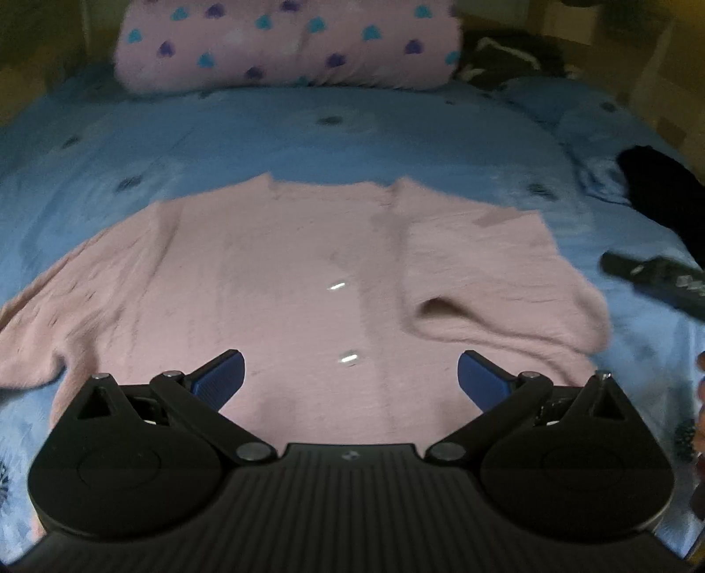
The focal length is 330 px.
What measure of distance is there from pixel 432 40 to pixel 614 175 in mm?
487

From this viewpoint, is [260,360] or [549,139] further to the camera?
[549,139]

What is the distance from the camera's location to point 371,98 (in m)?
0.665

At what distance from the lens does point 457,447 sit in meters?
0.060

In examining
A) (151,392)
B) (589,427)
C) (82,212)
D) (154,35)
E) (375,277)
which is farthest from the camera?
(154,35)

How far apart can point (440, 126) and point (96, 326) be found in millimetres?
621

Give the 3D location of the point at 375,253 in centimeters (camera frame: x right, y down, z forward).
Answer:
(2.0, -2.1, 29.4)

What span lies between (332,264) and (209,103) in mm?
572

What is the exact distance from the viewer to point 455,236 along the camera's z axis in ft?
1.023

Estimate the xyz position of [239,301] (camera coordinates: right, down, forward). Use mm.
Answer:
(-89, 19, 246)

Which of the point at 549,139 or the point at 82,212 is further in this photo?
the point at 549,139

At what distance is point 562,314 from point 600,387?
0.207 metres

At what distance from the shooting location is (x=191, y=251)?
0.279 metres

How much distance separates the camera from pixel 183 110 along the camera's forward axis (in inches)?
22.75

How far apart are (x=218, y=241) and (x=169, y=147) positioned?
0.295m

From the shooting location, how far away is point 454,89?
821mm

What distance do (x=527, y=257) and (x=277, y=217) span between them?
254 mm

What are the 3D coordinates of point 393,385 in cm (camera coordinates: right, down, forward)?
(2.6, 7.1, 20.5)

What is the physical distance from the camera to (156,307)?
0.232 meters

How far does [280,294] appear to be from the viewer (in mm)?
254

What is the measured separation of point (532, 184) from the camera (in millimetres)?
437

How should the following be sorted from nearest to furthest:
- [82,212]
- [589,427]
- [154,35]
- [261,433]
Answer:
1. [589,427]
2. [261,433]
3. [82,212]
4. [154,35]

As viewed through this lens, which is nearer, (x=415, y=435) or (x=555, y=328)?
(x=415, y=435)
